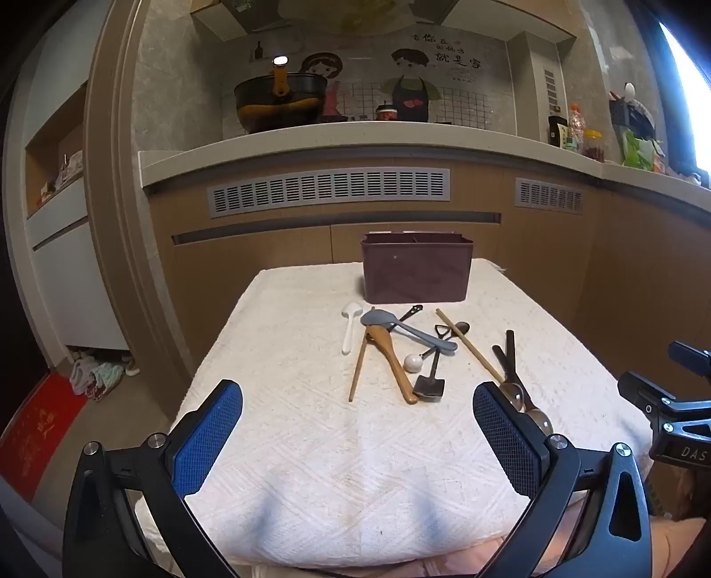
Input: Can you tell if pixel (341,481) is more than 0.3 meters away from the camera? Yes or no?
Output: no
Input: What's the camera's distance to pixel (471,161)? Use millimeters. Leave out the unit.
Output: 565
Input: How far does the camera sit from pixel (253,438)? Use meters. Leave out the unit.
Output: 0.229
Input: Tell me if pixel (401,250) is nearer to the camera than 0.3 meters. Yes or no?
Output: no
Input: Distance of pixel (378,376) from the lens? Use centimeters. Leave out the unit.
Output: 30.8
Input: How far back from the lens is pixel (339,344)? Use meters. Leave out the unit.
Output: 0.368
